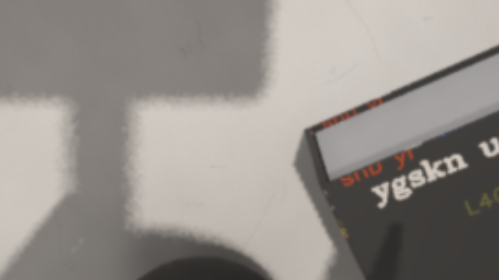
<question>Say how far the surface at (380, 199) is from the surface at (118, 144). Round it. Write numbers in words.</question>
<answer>Seven centimetres.</answer>
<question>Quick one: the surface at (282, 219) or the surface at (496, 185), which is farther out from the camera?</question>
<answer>The surface at (282, 219).</answer>
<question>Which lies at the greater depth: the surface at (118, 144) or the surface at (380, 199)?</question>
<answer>The surface at (118, 144).</answer>
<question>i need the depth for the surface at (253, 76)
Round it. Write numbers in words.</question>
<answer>Nineteen centimetres.</answer>
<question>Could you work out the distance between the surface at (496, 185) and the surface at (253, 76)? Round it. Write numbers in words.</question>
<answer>Seven centimetres.</answer>
